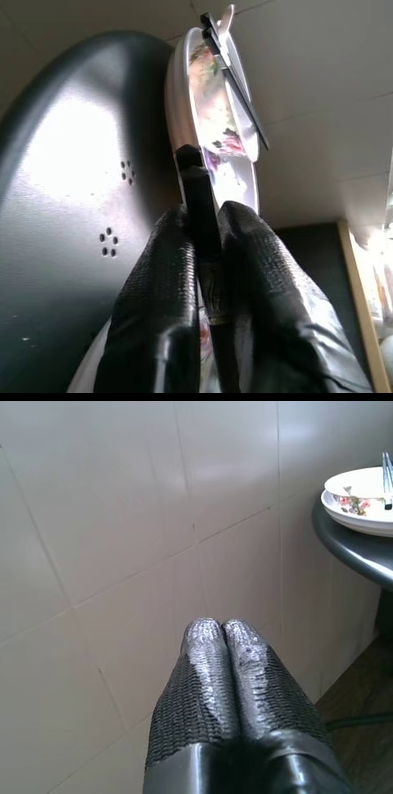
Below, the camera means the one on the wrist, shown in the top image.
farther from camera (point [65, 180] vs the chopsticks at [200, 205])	Point [65, 180]
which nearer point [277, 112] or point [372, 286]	Point [277, 112]
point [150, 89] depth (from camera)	236 millimetres
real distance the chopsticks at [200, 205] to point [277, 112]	486 millimetres
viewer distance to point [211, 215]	81 millimetres
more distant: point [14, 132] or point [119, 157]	Point [119, 157]
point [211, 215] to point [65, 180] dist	86 millimetres
